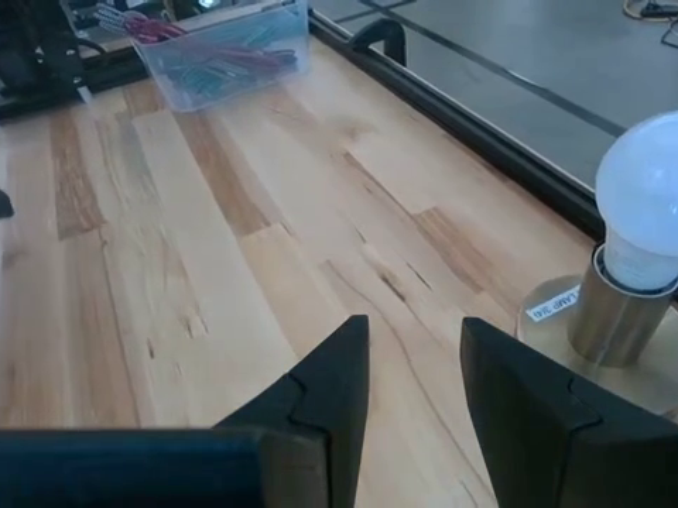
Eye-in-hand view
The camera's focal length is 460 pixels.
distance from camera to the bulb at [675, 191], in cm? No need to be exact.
16cm.

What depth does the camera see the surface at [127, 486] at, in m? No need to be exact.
0.04m.

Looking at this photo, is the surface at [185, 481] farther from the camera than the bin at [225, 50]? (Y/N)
N.

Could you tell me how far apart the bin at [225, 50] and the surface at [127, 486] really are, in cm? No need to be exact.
55cm.

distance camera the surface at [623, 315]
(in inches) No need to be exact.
8in.

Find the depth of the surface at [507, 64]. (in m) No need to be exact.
2.41m.

